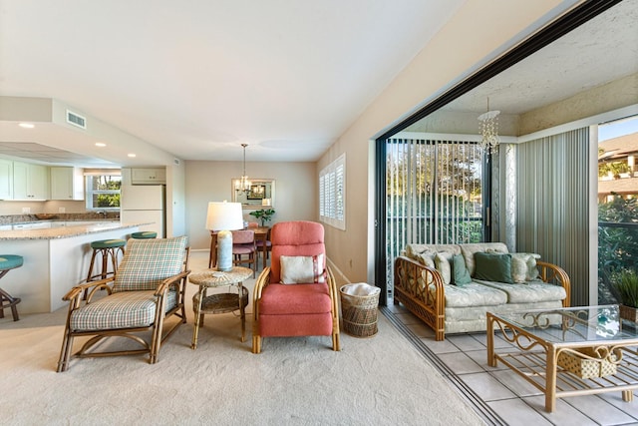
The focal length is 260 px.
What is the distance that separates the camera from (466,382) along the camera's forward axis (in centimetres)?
188

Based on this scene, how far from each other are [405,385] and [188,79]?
319 centimetres

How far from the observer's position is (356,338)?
2.52m

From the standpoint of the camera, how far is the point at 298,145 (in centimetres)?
522

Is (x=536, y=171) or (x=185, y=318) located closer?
(x=185, y=318)

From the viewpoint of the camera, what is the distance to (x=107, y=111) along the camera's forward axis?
338 cm

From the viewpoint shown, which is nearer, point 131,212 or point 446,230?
point 446,230

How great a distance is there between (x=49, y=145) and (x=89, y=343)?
3591 mm

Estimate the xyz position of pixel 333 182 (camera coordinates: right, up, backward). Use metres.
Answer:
(0.29, 0.61, -5.22)

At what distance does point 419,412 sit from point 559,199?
3.28m

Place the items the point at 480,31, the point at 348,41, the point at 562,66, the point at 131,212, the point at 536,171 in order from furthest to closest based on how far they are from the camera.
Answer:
the point at 131,212, the point at 536,171, the point at 562,66, the point at 348,41, the point at 480,31

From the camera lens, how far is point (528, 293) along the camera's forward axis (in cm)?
257

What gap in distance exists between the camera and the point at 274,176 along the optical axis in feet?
23.1

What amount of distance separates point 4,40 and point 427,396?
3.90m

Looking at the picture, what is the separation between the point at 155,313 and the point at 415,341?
7.54 feet

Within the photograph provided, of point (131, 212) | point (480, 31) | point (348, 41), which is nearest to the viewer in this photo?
point (480, 31)

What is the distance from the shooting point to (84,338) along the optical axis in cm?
252

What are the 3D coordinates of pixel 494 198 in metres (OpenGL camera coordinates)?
(2.56, 0.22, -3.82)

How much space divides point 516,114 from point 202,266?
5.98m

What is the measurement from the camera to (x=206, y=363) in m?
2.11

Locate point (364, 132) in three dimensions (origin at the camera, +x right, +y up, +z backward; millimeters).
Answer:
(592, 1054, -3438)

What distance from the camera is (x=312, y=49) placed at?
6.81 feet

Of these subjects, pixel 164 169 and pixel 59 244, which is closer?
pixel 59 244
